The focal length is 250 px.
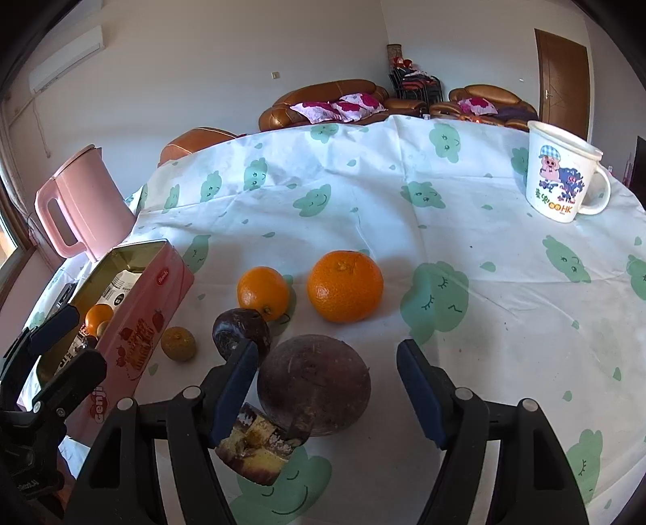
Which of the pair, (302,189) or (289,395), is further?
(302,189)

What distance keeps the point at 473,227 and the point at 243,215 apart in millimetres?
256

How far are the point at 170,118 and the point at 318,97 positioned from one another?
5.408ft

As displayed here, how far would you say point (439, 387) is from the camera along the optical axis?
0.253 feet

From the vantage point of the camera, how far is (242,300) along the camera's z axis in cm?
15.4

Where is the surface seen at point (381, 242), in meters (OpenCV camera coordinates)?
(0.045, -0.029, 0.199)

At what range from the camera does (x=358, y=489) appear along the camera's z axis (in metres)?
0.085

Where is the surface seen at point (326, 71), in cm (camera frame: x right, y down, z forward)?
(0.2, -274.4, 243.6)

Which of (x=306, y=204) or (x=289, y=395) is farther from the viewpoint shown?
(x=306, y=204)

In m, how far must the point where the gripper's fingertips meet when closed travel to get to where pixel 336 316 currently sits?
0.022

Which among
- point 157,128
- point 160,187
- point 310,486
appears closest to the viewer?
point 310,486

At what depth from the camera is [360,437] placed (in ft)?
0.344

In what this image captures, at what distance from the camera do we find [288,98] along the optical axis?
2187 millimetres

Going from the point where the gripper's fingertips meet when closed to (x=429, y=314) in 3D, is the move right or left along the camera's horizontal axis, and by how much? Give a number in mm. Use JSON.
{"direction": "right", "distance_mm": 61}

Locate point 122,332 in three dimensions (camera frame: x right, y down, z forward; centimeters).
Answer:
(-15.5, 4.2, 13.8)

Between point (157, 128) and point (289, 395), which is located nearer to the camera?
point (289, 395)

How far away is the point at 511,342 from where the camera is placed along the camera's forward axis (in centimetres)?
11.7

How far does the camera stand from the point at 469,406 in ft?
0.214

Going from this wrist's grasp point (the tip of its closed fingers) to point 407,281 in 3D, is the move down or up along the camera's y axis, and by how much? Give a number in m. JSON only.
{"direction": "up", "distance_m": 0.034}

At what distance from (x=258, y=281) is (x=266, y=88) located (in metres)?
2.967

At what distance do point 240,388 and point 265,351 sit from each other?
1.95 inches

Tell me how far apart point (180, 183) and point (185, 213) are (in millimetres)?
95

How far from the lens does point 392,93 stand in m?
3.223

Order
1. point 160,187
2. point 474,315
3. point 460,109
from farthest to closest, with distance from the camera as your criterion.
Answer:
1. point 460,109
2. point 160,187
3. point 474,315

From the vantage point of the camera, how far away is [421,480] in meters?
0.080

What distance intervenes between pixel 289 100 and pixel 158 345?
284.8cm

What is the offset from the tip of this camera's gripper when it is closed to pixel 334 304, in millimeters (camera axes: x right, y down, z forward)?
(3, -21, 12)
